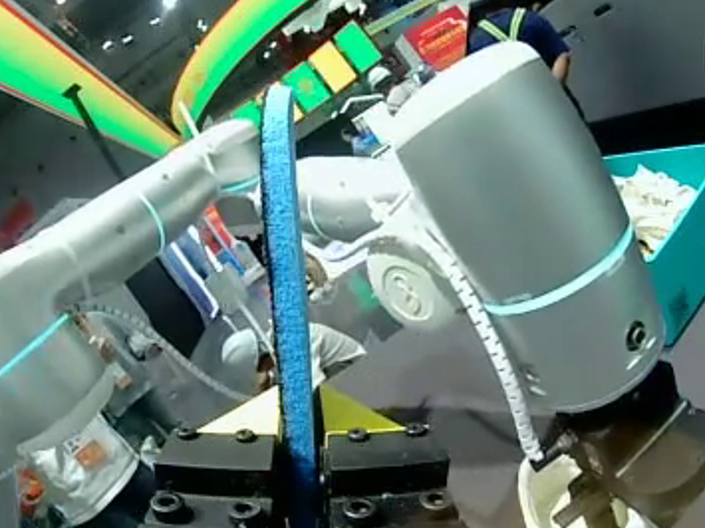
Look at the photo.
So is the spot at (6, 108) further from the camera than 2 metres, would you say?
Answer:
Yes.
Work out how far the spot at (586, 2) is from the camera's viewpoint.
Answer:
1.68 metres.
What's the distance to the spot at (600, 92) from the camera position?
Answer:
2.09 metres.
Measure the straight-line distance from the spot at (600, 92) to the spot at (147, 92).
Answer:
7.60 metres.
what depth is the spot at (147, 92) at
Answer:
6.89 metres.
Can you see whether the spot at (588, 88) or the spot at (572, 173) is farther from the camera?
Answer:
The spot at (588, 88).
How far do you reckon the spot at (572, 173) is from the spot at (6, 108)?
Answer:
8.07 metres.
